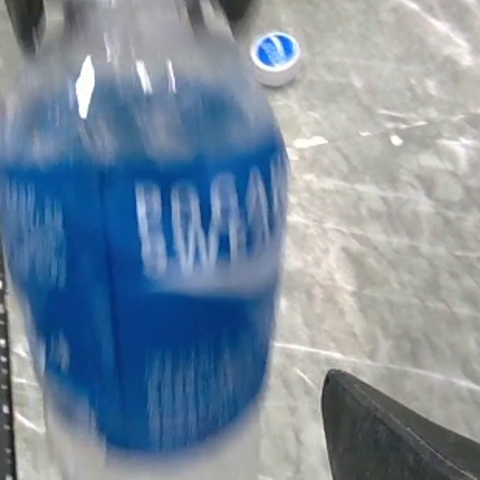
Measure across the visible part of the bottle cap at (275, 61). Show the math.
True span ≈ 3.3 cm
Edge pixels: (275, 31), (275, 85)
Apparent span = 85 − 31 = 54 px
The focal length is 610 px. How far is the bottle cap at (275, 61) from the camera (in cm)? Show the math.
Depth = focal length × true span ÷ apparent span = 610 × 3.3 ÷ 54 = 37.3 cm
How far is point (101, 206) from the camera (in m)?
0.106
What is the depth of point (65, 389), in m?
0.136
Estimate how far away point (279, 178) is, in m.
0.116
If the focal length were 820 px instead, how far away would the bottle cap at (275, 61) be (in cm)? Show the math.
Depth = focal length × true span ÷ apparent span = 820 × 3.3 ÷ 54 = 50.1 cm
